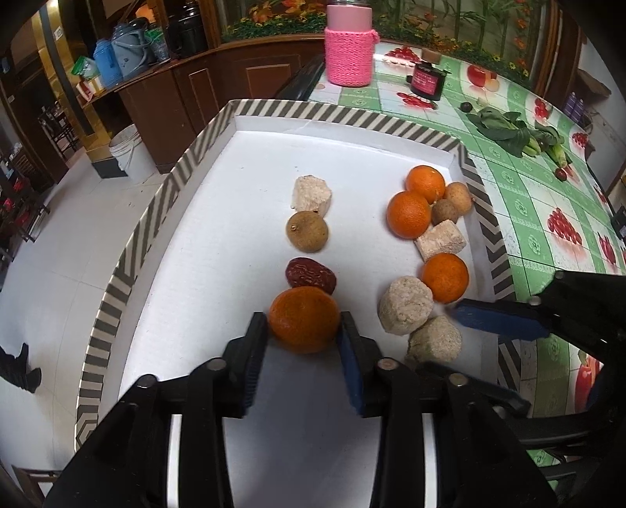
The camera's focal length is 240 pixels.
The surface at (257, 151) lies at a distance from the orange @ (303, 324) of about 16.1 cm.
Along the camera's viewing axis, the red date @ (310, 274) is 12.4 cm out.
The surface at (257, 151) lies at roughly 19.7 cm from the camera.
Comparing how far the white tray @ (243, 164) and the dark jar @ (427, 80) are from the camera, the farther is the dark jar.
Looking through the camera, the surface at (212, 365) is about 7.6 cm away.
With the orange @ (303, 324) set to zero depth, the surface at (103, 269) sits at 94.2 cm.
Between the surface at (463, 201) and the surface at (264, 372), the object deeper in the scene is the surface at (463, 201).
